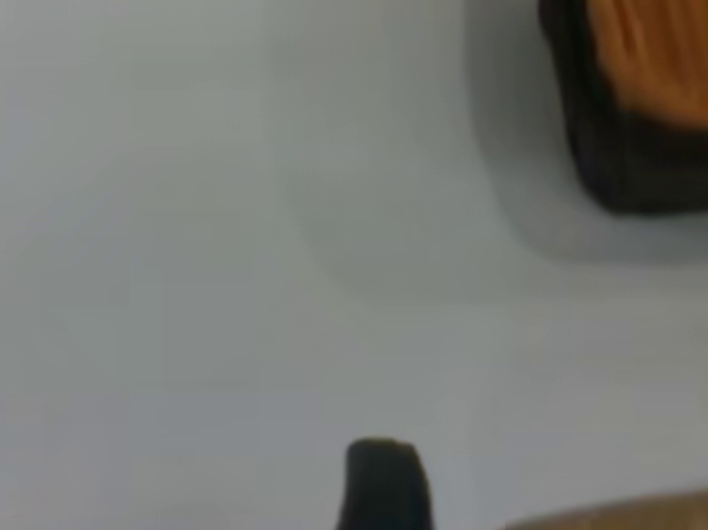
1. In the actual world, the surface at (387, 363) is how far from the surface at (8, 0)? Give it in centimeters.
Looks like 27.5 cm.
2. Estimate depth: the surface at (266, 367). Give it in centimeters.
Its depth is about 55.3 cm.
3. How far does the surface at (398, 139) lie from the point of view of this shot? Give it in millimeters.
Roughly 603 mm from the viewpoint.
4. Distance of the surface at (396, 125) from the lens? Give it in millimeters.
It's 606 mm away.
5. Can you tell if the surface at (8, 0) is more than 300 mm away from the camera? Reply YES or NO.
YES
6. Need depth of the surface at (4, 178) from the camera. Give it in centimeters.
That's 57.8 cm.
